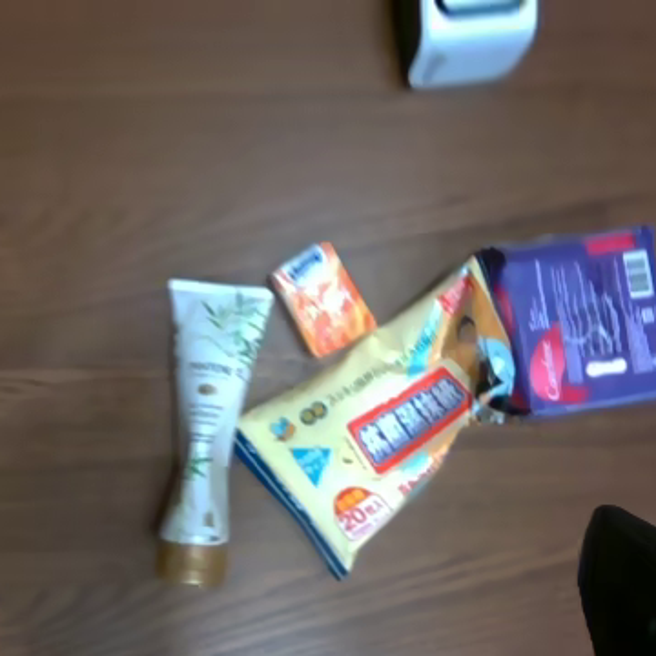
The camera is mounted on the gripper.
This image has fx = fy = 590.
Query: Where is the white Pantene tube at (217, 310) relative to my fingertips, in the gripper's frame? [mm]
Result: Move 31 mm to the left, 109 mm down and 332 mm forward.
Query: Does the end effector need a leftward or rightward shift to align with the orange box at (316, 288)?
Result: The orange box at (316, 288)? right.
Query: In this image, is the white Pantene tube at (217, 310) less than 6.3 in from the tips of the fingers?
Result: Nope
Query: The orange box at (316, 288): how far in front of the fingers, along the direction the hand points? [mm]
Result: 337 mm or so.
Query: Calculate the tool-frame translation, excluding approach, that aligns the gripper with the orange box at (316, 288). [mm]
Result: In the gripper's own frame, pointing the fingers straight at the orange box at (316, 288) calls for a shift of 42 mm to the right and 94 mm down.
